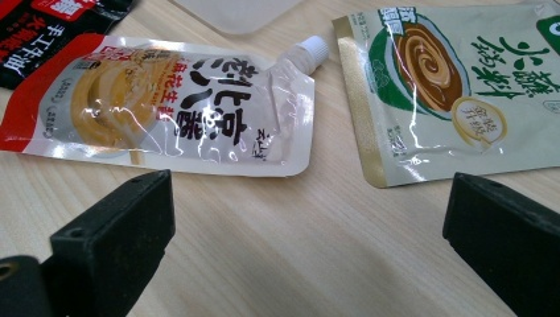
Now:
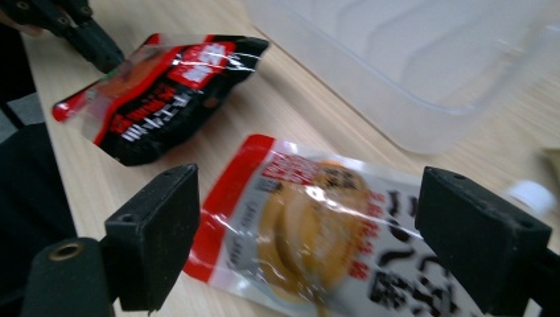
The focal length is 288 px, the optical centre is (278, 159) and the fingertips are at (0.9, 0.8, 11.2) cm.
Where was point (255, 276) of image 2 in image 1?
[71, 138]
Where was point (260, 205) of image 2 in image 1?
[76, 79]
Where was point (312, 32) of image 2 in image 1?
out of view
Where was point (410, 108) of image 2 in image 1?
out of view
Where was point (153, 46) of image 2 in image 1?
out of view
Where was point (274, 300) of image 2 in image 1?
[91, 155]
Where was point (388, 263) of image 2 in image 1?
[191, 104]
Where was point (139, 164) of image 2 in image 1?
out of view
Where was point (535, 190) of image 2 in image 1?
[316, 41]
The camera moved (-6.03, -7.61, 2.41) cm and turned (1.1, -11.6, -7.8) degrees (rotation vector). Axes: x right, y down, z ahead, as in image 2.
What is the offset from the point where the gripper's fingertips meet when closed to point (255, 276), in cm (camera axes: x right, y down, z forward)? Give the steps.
Match in image 1: (71, 138)
Lens distortion: small
Without the rotation = (71, 138) rotated by (-1.1, 11.6, 7.8) degrees = (153, 124)
Parallax in y = 124 - 276 = -152 px
Pixels from centre = 124 - 159 = -35 px
Depth = (focal length * move down - pixels from centre * move ahead) / parallax = (288 * (-7.61) - (-35) * 2.41) / (-152) = (-2191.68 - (-84.35)) / (-152) = -2107.33 / (-152) = 13.9 cm
Right of the camera = (x - centre x) * depth / focal length = (255 - 278) * 13.9 / 288 = -1.1 cm
Down from the camera = (y - centre y) * depth / focal length = (276 - 159) * 13.9 / 288 = 5.6 cm
Offset = (right, down, depth) - fingertips = (-1.1, 5.6, 13.9) - (0.9, 0.8, 11.2) = (-2.0, 4.8, 2.7) cm
Would closing now pinch that exact spot? no
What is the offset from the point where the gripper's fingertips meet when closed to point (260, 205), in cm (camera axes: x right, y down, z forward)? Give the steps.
Match in image 1: (76, 79)
Lens distortion: small
Without the rotation = (76, 79) rotated by (-1.1, 11.6, 7.8) degrees = (164, 73)
Parallax in y = 73 - 205 = -132 px
Pixels from centre = 73 - 159 = -86 px
Depth = (focal length * move down - pixels from centre * move ahead) / parallax = (288 * (-7.61) - (-86) * 2.41) / (-132) = (-2191.68 - (-207.26)) / (-132) = -1984.42 / (-132) = 15.0 cm
Right of the camera = (x - centre x) * depth / focal length = (260 - 278) * 15.0 / 288 = -0.9 cm
Down from the camera = (y - centre y) * depth / focal length = (205 - 159) * 15.0 / 288 = 2.4 cm
Offset = (right, down, depth) - fingertips = (-0.9, 2.4, 15.0) - (0.9, 0.8, 11.2) = (-1.8, 1.6, 3.8) cm
Would closing now pinch that exact spot? no
